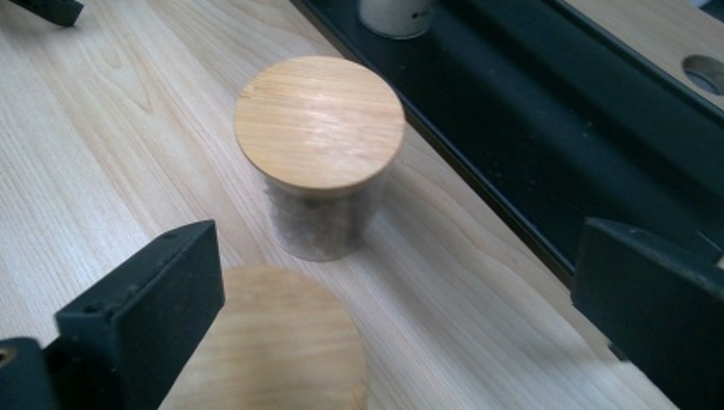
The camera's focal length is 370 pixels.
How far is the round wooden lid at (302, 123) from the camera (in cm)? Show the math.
Actual size ≈ 6.5 cm
Edges: (236, 123), (403, 123)
Size in pixels = 403 - 236 = 167 px
Distance = focal length * actual size / size in pixels = 370 * 6.5 / 167 = 14.4 cm
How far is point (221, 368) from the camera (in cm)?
10.3
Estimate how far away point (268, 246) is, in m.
0.210
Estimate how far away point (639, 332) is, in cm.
7.0
